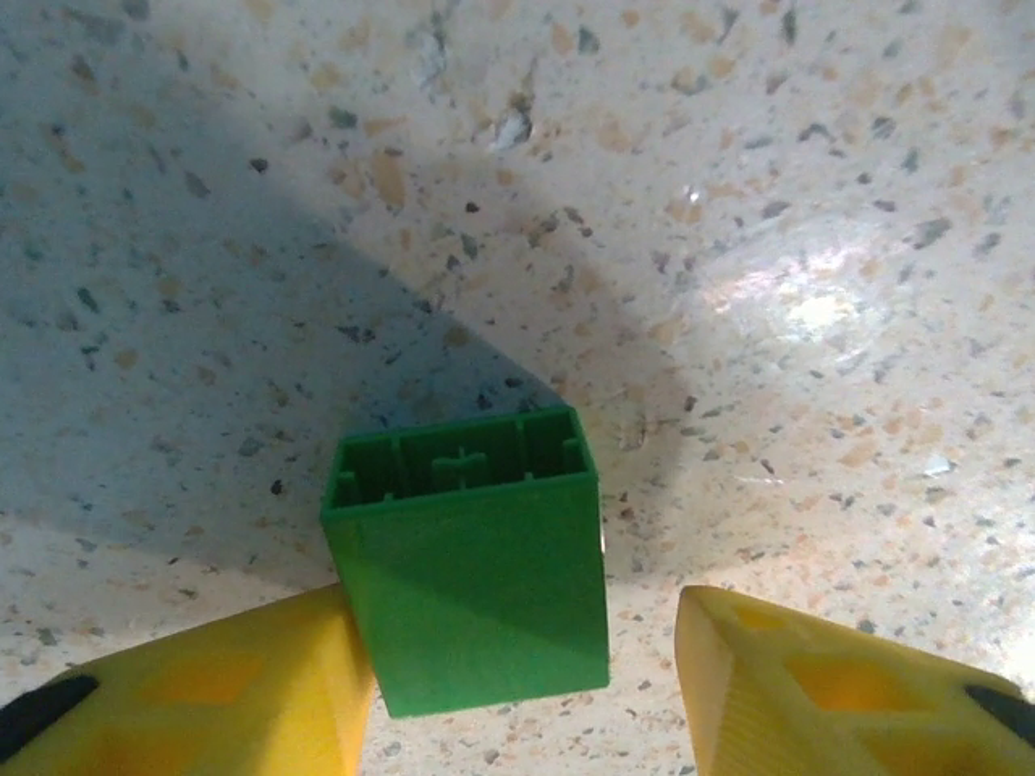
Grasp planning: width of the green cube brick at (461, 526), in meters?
Just about 0.032 meters.
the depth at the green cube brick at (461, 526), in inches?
It's about 2.9 inches away.
